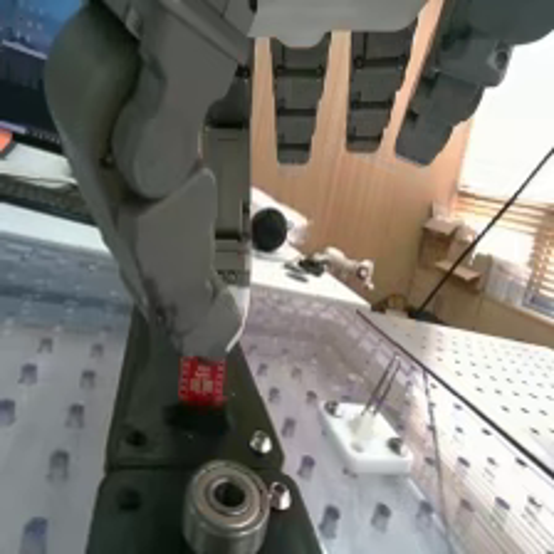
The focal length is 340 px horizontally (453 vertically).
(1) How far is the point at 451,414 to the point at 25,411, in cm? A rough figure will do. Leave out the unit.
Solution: 26
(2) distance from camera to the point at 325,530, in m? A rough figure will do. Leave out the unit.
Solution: 0.13
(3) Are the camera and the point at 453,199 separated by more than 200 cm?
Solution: Yep.
